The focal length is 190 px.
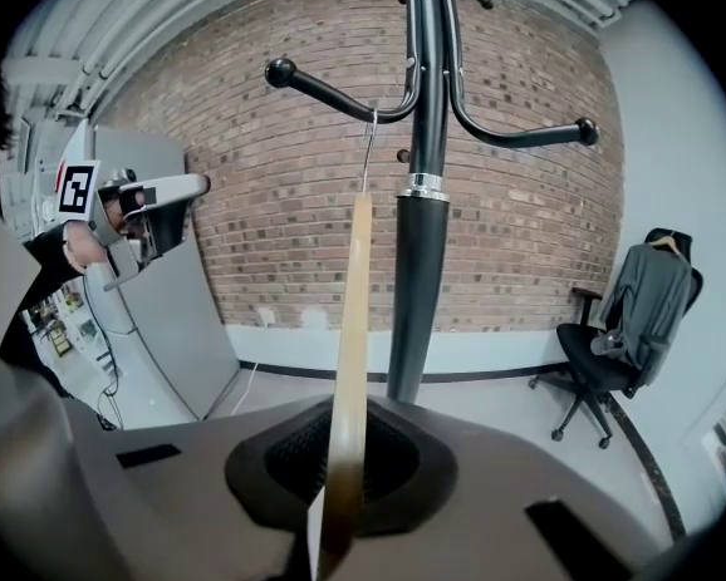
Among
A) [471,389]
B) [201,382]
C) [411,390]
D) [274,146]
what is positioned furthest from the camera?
[471,389]

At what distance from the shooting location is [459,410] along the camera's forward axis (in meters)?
0.910

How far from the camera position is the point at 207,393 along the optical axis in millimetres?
808

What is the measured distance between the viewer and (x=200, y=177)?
6.08 inches

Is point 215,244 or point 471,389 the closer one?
point 215,244

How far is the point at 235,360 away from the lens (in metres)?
1.124

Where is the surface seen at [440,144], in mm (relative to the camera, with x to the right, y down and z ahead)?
(68, -126, 137)

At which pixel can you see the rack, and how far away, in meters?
[422, 223], 0.158 meters

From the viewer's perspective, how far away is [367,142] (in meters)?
0.671

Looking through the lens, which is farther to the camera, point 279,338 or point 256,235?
point 279,338

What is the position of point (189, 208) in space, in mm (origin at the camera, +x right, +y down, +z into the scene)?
(-220, -108, 177)

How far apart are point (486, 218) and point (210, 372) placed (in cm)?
167.2

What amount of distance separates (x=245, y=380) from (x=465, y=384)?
4.814ft

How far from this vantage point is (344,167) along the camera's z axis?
0.718 metres

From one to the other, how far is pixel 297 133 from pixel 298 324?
0.970 meters

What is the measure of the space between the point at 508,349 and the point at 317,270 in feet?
4.122

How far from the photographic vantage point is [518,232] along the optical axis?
768 mm

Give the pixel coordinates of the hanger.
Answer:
(353,324)

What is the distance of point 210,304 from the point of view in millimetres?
926
